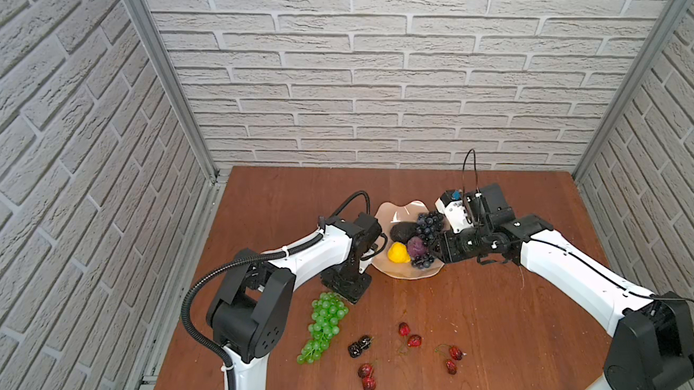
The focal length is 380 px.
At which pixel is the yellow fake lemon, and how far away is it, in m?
(397, 251), 0.999 m
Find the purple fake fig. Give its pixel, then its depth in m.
(416, 246), 1.001 m
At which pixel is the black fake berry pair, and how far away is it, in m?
(355, 349), 0.861 m
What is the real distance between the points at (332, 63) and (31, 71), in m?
0.601
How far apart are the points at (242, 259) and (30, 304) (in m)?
0.379
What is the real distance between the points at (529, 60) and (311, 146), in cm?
66.0
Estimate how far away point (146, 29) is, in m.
0.889
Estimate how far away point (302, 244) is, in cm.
60.9
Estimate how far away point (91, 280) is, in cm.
74.2
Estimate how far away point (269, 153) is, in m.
1.227
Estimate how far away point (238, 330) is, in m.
0.511
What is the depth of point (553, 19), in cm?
91.6
